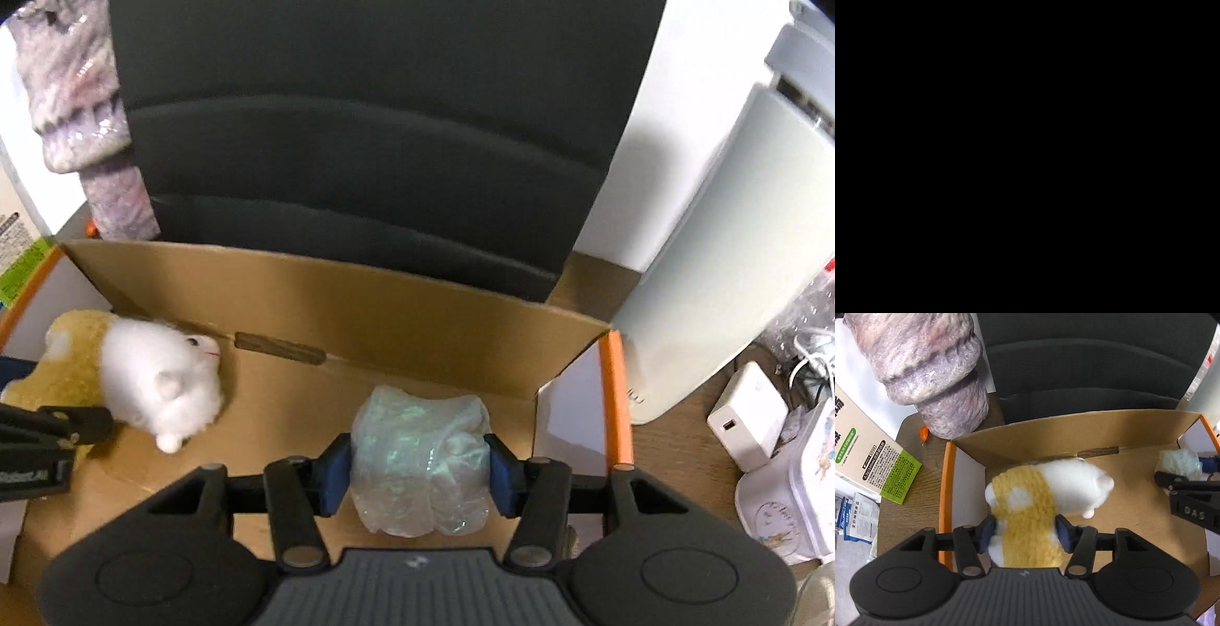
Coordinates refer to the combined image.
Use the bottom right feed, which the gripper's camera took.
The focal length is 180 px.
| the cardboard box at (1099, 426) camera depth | 7 inches. |
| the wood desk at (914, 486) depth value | 9 inches. |
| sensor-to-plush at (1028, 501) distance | 5 inches. |
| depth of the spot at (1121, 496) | 7 inches. |
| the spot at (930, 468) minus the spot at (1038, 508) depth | 4 inches. |
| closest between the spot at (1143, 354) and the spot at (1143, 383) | The spot at (1143, 354). |
